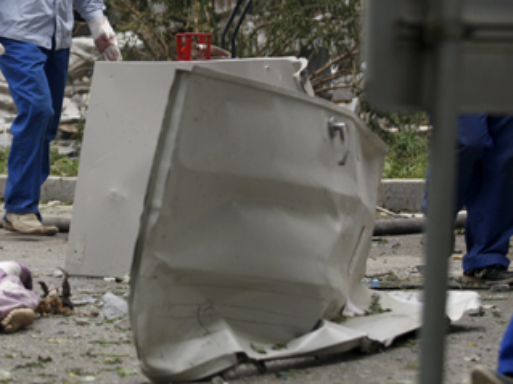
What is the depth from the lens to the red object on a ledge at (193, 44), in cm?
982.8
